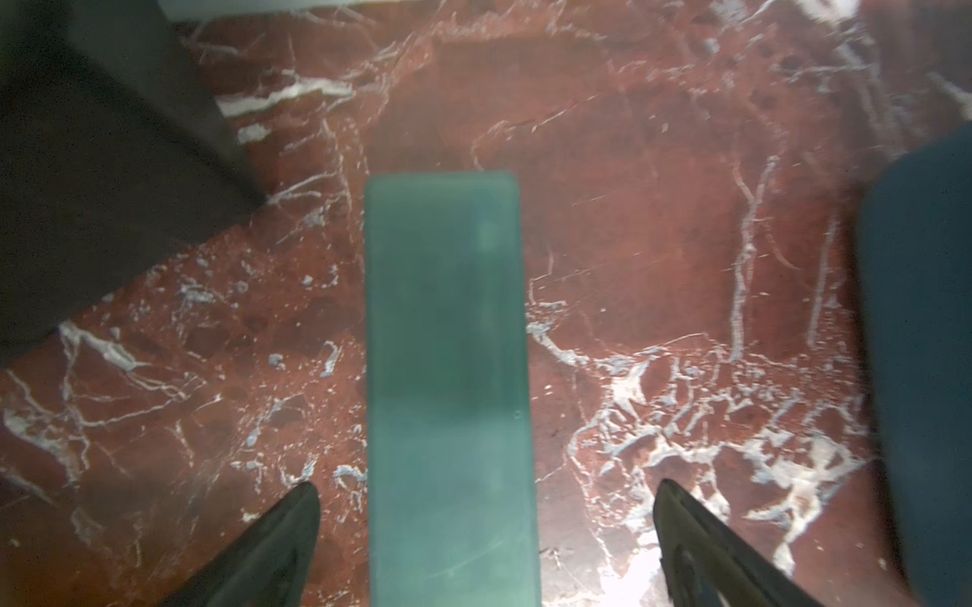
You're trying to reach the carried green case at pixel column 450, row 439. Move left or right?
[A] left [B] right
[A] left

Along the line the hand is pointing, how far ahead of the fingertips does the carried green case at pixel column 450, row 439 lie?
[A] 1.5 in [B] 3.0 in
[A] 1.5 in

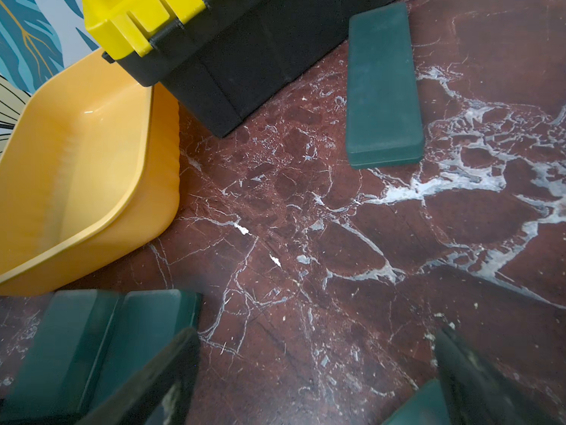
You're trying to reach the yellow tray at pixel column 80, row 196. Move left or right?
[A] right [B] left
[B] left

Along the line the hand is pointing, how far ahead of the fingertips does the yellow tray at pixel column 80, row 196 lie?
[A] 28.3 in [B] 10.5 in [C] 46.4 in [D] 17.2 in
[B] 10.5 in

